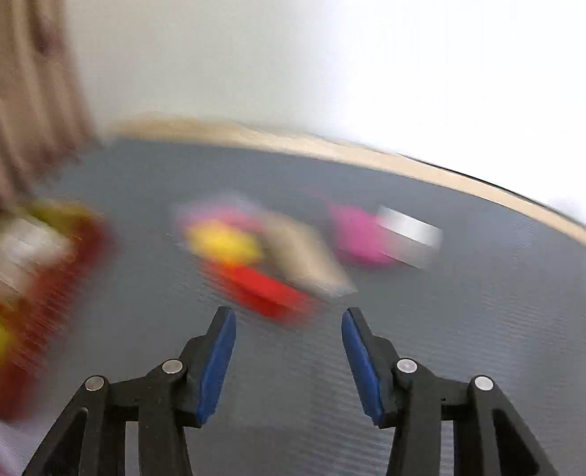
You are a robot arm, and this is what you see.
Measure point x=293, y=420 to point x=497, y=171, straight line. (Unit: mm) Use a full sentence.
The 3D distance between point x=293, y=420 and point x=497, y=171 comes to 468 mm.

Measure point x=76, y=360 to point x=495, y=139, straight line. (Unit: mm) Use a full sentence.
The 3D distance between point x=76, y=360 and point x=495, y=139 comes to 614 mm.

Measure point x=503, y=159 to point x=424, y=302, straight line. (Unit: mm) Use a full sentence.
The 3D distance between point x=503, y=159 and point x=424, y=302 comes to 316 mm.

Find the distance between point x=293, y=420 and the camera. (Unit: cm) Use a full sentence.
The range from the camera to point x=293, y=420 is 16.5 cm.

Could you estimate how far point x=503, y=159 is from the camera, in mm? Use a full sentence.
The camera sees point x=503, y=159 at a depth of 347 mm.

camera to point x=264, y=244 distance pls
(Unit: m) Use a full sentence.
The range from the camera to point x=264, y=244 is 0.294 m.

